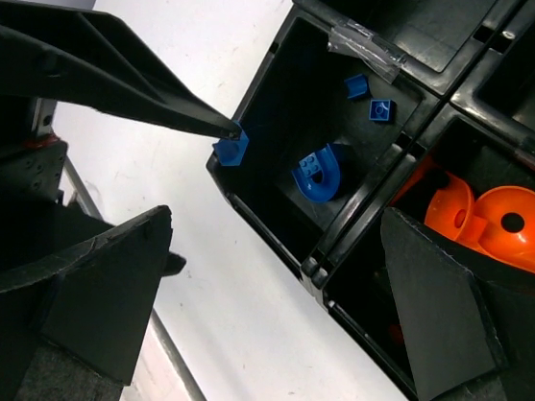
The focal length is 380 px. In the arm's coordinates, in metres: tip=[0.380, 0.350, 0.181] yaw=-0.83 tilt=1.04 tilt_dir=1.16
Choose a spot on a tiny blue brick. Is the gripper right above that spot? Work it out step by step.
Tiny blue brick: at (381, 108)
Where the gripper would land: (366, 205)
Gap right in the image ≈ -0.017 m, after correcting for the viewing angle (in raw pixels, the point is right of the landing spot)
Gap up in the image ≈ 0.069 m
Image right, in the arm's axes = (cos(yaw), sin(yaw)) = (cos(-0.83), sin(-0.83)) = (0.675, -0.738)
Image up, in the arm's axes = (-sin(yaw), cos(yaw)) = (0.738, 0.675)
Move = gap right × image right + gap up × image up = -0.017 × (0.675, -0.738) + 0.069 × (0.738, 0.675) = (0.039, 0.059) m
Target = tip + move = (0.380, 0.350) + (0.039, 0.059) = (0.419, 0.409) m
Distance to move = √(0.039² + 0.059²) = 0.071 m
Lined up (within 0.02 m)? 0.071 ≥ 0.02, so no
